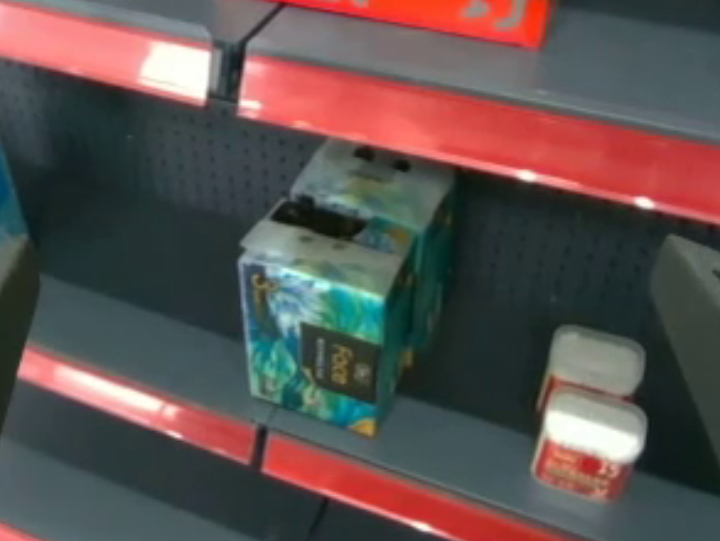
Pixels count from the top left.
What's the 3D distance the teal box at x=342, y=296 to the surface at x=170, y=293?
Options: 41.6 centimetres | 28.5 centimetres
28.5 centimetres
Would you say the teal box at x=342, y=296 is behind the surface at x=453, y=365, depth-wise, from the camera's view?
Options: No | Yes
No
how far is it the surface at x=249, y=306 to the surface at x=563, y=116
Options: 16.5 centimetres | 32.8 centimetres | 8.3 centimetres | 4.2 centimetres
32.8 centimetres
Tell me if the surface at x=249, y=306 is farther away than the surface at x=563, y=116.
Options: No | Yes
Yes
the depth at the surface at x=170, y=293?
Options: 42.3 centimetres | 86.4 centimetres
86.4 centimetres
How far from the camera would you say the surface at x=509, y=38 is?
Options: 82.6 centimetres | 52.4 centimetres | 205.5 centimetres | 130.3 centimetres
52.4 centimetres
